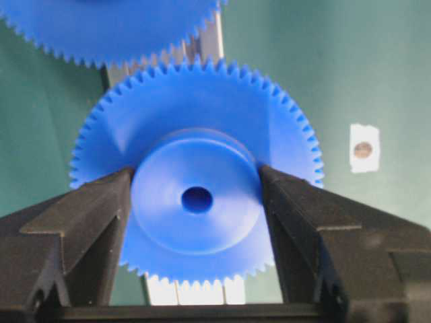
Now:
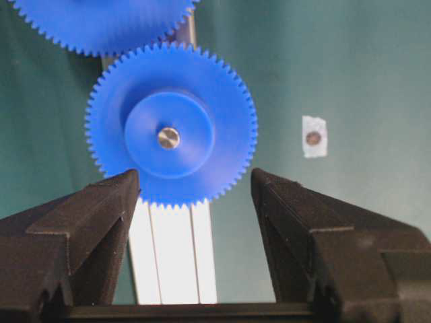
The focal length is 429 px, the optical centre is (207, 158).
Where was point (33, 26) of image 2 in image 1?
[16, 32]
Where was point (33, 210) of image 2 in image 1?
on the gripper
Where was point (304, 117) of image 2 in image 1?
[352, 125]
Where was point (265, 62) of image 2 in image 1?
[306, 62]
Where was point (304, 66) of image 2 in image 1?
[354, 65]
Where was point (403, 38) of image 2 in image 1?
out of view
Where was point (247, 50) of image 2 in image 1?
[283, 48]
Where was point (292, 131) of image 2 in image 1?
[337, 143]
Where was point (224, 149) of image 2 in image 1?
hidden
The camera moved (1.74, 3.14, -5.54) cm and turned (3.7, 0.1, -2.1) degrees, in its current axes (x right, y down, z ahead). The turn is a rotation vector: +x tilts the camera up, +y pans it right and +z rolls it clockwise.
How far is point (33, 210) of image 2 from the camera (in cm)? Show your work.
In image 1: it moves with the camera, so can't triangulate
Depth ≈ 11.6 cm
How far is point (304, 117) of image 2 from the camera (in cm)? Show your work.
In image 1: (352, 125)
Lens distortion: small
Without the rotation = (352, 125) rotated by (-3.7, -0.1, 2.1) degrees = (351, 158)
Parallax in x = 351 - 304 = 47 px
Pixels from centre = 351 - 207 = 144 px
Depth = (focal length * move right - pixels from centre * move ahead) / parallax = (429 * 1.74 - 144 * (-5.54)) / 47 = (746.46 - (-797.76)) / 47 = 1544.22 / 47 = 32.9 cm
